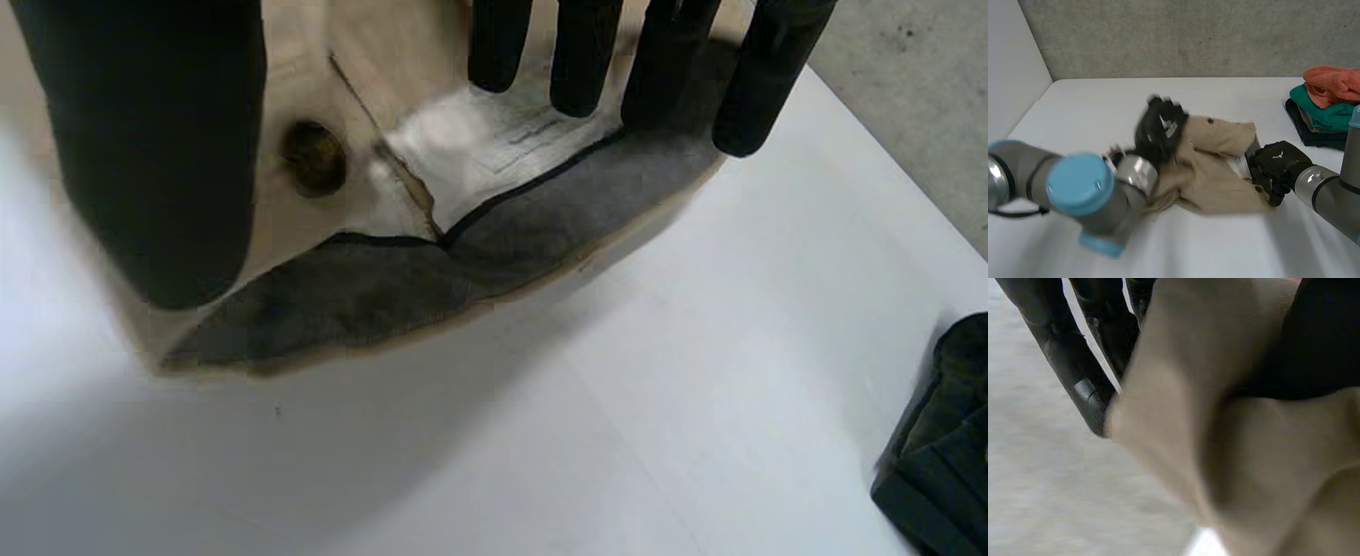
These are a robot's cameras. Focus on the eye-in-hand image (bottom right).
Prompt: Quick one: depth of point x=1036, y=412? No need to be exact.
Response: 0.64 metres

Prompt: Where along the depth axis is point x=1021, y=528, counting from the camera? No need to be exact.
Response: 0.58 metres

Prompt: Where along the depth axis is point x=1035, y=478, counting from the camera? No need to be exact.
Response: 0.61 metres

Prompt: Estimate the extra distance from the camera to point x=1063, y=469 compared with point x=1214, y=544. No need to be exact.
Response: 0.10 metres

Prompt: how far point x=1076, y=458 from point x=1021, y=528
No need to be exact.
Response: 0.15 metres

Prompt: Is the separation between point x=1076, y=458 and the camera under 1 metre? Answer yes or no.
Response: Yes

Prompt: Let me know the depth of point x=1052, y=454. No need to be exact.
Response: 0.63 metres

Prompt: Measure the straight-line distance from point x=1052, y=454 to point x=1036, y=412. No need to be exact.
Response: 0.08 metres

